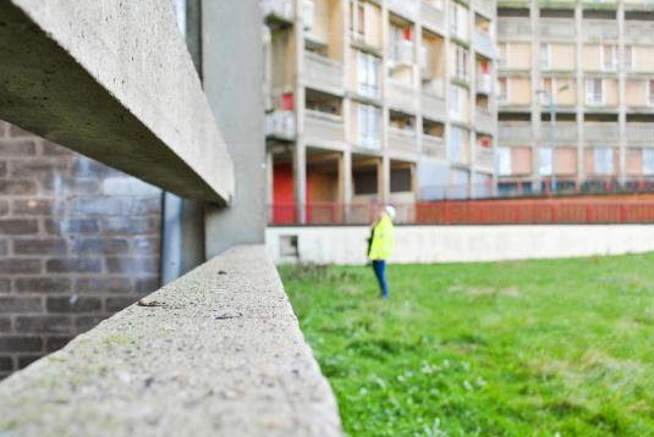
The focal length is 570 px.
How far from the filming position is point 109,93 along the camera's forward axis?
40.4 inches

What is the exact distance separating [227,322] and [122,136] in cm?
59

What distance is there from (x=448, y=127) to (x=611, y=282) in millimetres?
21388

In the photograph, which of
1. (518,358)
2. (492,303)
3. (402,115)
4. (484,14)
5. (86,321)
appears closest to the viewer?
(86,321)

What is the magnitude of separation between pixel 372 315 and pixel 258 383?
6943mm

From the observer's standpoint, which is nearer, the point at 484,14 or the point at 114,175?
the point at 114,175

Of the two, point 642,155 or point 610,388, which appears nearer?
point 610,388

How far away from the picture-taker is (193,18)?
4.30 m

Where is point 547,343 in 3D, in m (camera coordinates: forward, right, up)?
(5.88, 2.24, -1.28)

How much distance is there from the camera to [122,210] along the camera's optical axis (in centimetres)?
403

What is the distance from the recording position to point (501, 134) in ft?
126

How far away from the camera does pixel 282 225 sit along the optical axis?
1874 centimetres

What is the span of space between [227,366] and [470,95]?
34290 mm

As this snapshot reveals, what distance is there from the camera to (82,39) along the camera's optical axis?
86cm

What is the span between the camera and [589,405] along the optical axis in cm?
401

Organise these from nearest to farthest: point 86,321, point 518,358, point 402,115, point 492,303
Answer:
point 86,321 → point 518,358 → point 492,303 → point 402,115

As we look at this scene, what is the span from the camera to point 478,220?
73.4ft

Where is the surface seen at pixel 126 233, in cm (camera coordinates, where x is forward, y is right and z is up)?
(403, -145, -11)

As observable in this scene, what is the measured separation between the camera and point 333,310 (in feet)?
26.3

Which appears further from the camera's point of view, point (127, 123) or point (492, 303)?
point (492, 303)

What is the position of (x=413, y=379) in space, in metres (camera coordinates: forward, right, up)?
(4.58, 0.69, -1.29)

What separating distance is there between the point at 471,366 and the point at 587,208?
19.1 m

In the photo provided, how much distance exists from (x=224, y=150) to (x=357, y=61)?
23.2m
